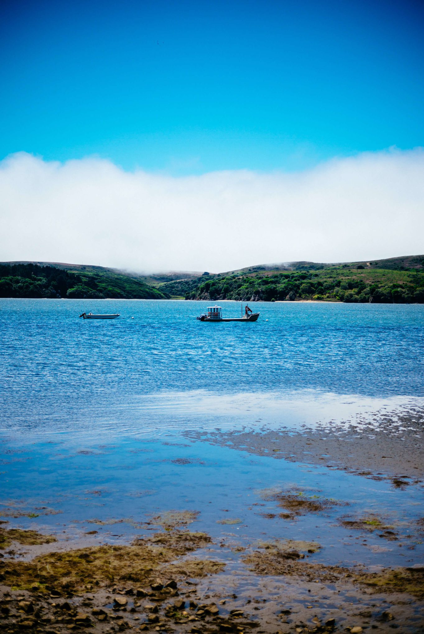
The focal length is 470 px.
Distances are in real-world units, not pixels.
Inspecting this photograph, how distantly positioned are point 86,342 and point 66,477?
145 ft

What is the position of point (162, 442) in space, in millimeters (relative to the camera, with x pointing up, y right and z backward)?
(-4086, -1624, -15305)

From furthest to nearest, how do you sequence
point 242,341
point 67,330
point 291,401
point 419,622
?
point 67,330
point 242,341
point 291,401
point 419,622

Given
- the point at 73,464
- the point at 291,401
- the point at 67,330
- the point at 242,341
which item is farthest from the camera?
the point at 67,330

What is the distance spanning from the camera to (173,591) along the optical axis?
6715 mm

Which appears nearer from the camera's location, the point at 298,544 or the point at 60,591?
the point at 60,591

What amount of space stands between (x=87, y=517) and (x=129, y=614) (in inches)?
140

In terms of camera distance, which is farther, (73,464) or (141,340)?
(141,340)

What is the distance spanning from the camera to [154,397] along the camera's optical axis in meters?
22.8

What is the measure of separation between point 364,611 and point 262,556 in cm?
191

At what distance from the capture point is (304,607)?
6.44 meters

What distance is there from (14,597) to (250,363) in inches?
1195

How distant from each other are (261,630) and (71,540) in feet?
13.0

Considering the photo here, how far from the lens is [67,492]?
428 inches

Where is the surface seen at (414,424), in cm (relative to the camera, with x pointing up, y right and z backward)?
(-402, 755, -1745)

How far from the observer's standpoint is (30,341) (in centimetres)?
5222

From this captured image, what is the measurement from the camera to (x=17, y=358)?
36969 mm

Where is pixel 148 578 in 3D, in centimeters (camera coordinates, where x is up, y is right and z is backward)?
(-394, -96, -707)

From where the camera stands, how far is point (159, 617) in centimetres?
611

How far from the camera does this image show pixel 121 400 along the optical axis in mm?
22125

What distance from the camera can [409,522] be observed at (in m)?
9.12

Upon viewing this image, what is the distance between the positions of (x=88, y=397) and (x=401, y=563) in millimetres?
17530

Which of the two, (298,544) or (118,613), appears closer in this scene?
(118,613)
